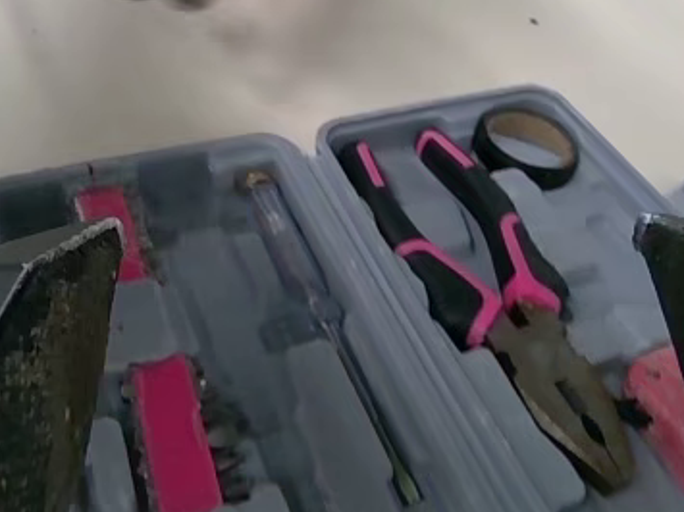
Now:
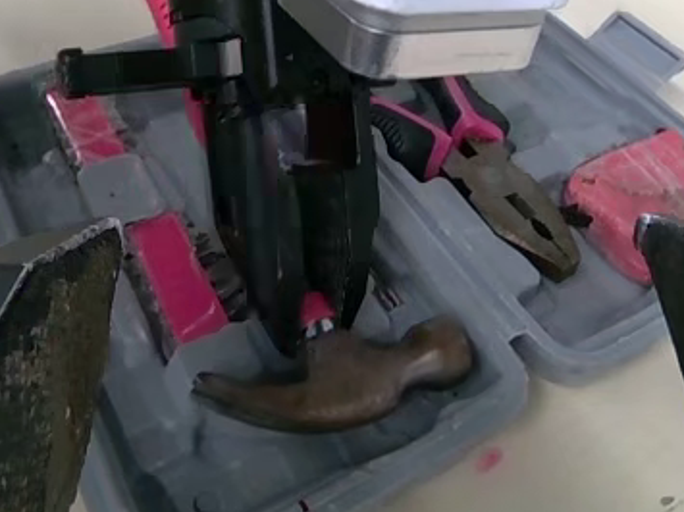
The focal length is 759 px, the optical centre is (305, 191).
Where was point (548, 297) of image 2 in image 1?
[593, 510]
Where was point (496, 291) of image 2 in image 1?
[531, 505]
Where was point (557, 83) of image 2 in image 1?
[628, 243]
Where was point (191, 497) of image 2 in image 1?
out of view
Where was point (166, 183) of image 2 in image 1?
[182, 320]
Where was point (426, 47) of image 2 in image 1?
moved
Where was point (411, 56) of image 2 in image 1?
moved
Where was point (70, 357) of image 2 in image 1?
on the gripper
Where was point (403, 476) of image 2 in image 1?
out of view
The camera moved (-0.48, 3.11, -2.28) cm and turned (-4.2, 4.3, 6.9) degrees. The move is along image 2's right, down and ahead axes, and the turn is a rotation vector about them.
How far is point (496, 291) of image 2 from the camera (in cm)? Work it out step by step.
Same point in image 1: (531, 505)
Lens distortion: small
Corrected for the turn = (531, 505) rotated by (4.2, -4.3, -6.9) degrees = (496, 412)
Shift in y = 412 - 291 = 121 px
Pixels from centre = 412 - 191 = 221 px
Depth = (focal length × move down - pixels from centre × move ahead) / shift = (759 × 3.11 - 221 × (-2.28)) / 121 = (2360.49 - (-503.88)) / 121 = 2864.37 / 121 = 23.7 cm
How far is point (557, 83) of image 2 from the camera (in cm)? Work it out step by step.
Same point in image 1: (628, 243)
Lens distortion: small
Corrected for the turn = (628, 243) rotated by (4.2, -4.3, -6.9) degrees = (563, 152)
Shift in y = 152 - 83 = 69 px
Pixels from centre = 152 - 191 = -39 px
Depth = (focal length × move down - pixels from centre × move ahead) / shift = (759 × 3.11 - (-39) × (-2.28)) / 69 = (2360.49 - 88.92) / 69 = 2271.57 / 69 = 32.9 cm
